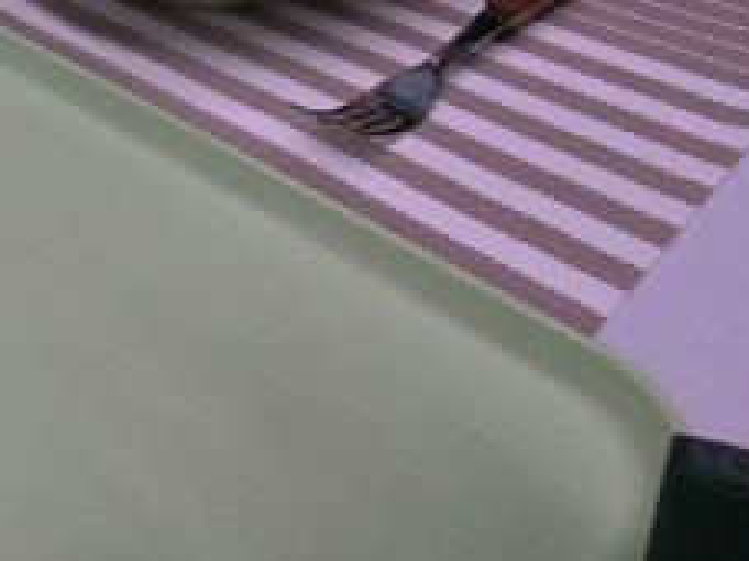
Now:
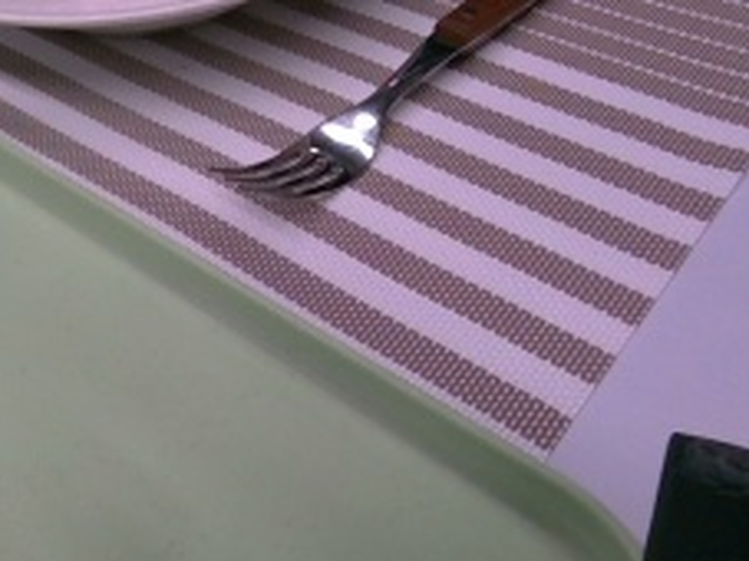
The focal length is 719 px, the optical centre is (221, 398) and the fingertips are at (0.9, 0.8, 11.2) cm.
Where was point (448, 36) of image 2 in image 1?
[496, 12]
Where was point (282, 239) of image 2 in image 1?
[349, 171]
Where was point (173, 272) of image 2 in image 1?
[256, 189]
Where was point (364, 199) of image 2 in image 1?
[422, 143]
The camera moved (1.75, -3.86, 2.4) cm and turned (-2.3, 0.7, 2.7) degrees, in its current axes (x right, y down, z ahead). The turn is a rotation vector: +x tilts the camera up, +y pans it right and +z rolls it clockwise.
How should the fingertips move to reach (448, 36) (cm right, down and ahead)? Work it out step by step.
In image 1: (496, 12)
Lens distortion: small
Corrected for the turn = (496, 12) rotated by (2.3, -0.7, -2.7) degrees = (473, -37)
Parallax in y = -37 - 36 = -73 px
Pixels from centre = -37 - 398 = -435 px
Depth = (focal length · move down - pixels from centre · move ahead) / parallax = (719 · (-3.86) - (-435) · 2.4) / (-73) = (-2775.34 - (-1044)) / (-73) = -1731.34 / (-73) = 23.7 cm
Right of the camera = (x - centre x) · depth / focal length = (448 - 221) · 23.7 / 719 = 7.5 cm
Down from the camera = (y - centre y) · depth / focal length = (36 - 398) · 23.7 / 719 = -11.9 cm
Offset = (right, down, depth) - fingertips = (7.5, -11.9, 23.7) - (0.9, 0.8, 11.2) = (6.6, -12.7, 12.5) cm
Between the fingers? no
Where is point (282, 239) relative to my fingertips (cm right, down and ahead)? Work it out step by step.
In image 1: (349, 171)
Lens distortion: small
Corrected for the turn = (349, 171) rotated by (2.3, -0.7, -2.7) degrees = (330, 134)
Parallax in y = 134 - 239 = -105 px
Pixels from centre = 134 - 398 = -264 px
Depth = (focal length · move down - pixels from centre · move ahead) / parallax = (719 · (-3.86) - (-264) · 2.4) / (-105) = (-2775.34 - (-633.6)) / (-105) = -2141.74 / (-105) = 20.4 cm
Right of the camera = (x - centre x) · depth / focal length = (282 - 221) · 20.4 / 719 = 1.7 cm
Down from the camera = (y - centre y) · depth / focal length = (239 - 398) · 20.4 / 719 = -4.5 cm
Offset = (right, down, depth) - fingertips = (1.7, -4.5, 20.4) - (0.9, 0.8, 11.2) = (0.8, -5.3, 9.2) cm
Between the fingers? no
